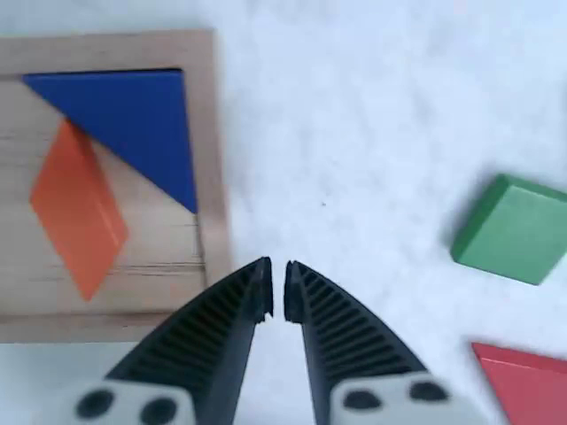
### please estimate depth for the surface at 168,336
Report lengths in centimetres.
9.3 centimetres from the camera.

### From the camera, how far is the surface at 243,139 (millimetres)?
That's 134 millimetres.

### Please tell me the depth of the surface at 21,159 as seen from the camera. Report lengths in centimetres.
Maybe 13.7 centimetres.

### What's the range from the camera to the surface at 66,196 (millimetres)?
I'd estimate 135 millimetres.

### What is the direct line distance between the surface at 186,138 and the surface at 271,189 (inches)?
It comes to 1.4 inches.

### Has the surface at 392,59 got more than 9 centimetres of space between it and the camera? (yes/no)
Yes.

